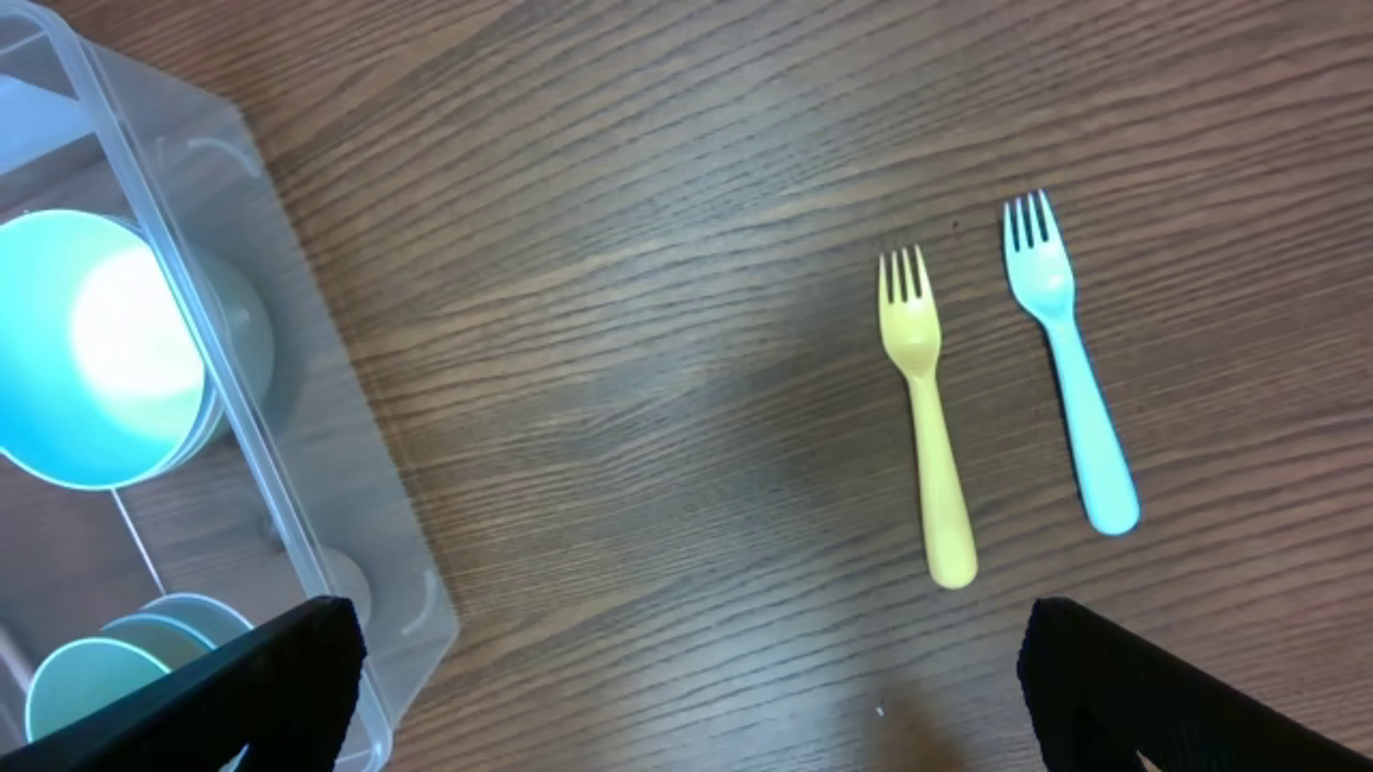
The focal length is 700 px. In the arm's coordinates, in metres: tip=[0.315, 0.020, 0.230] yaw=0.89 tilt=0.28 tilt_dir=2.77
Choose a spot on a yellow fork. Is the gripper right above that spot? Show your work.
Yellow fork: at (908, 314)
Going straight down, the gripper lands at: (727, 378)
Gap right in the image ≈ 0.079 m
Gap up in the image ≈ 0.032 m
Image right, in the arm's axes = (cos(yaw), sin(yaw)) = (cos(0.89), sin(0.89)) = (0.629, 0.777)
Image up, in the arm's axes = (-sin(yaw), cos(yaw)) = (-0.777, 0.629)
Move = gap right × image right + gap up × image up = 0.079 × (0.629, 0.777) + 0.032 × (-0.777, 0.629) = (0.025, 0.082) m
Goal = tip + move = (0.315, 0.020) + (0.025, 0.082) = (0.340, 0.102) m
Length of the move = √(0.025² + 0.082²) = 0.086 m
Lined up (within 0.02 m)? 0.086 ≥ 0.02, so no
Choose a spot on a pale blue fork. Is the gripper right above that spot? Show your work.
Pale blue fork: at (1037, 254)
Going straight down, the gripper lands at: (727, 378)
Gap right in the image ≈ 0.132 m
Gap up in the image ≈ 0.059 m
Image right, in the arm's axes = (cos(yaw), sin(yaw)) = (cos(0.89), sin(0.89)) = (0.629, 0.777)
Image up, in the arm's axes = (-sin(yaw), cos(yaw)) = (-0.777, 0.629)
Move = gap right × image right + gap up × image up = 0.132 × (0.629, 0.777) + 0.059 × (-0.777, 0.629) = (0.037, 0.140) m
Goal = tip + move = (0.315, 0.020) + (0.037, 0.140) = (0.352, 0.160) m
Length of the move = √(0.037² + 0.140²) = 0.145 m
Lined up (within 0.02 m)? 0.145 ≥ 0.02, so no
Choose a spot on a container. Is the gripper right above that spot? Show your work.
Container: at (125, 146)
Going straight down, the gripper lands at: (727, 378)
Gap right in the image ≈ -0.212 m
Gap up in the image ≈ 0.092 m
Image right, in the arm's axes = (cos(yaw), sin(yaw)) = (cos(0.89), sin(0.89)) = (0.629, 0.777)
Image up, in the arm's axes = (-sin(yaw), cos(yaw)) = (-0.777, 0.629)
Move = gap right × image right + gap up × image up = -0.212 × (0.629, 0.777) + 0.092 × (-0.777, 0.629) = (-0.205, -0.107) m
Goal = tip + move = (0.315, 0.020) + (-0.205, -0.107) = (0.110, -0.087) m
Length of the move = √((-0.205)² + (-0.107)²) = 0.231 m
Lined up (within 0.02 m)? 0.231 ≥ 0.02, so no
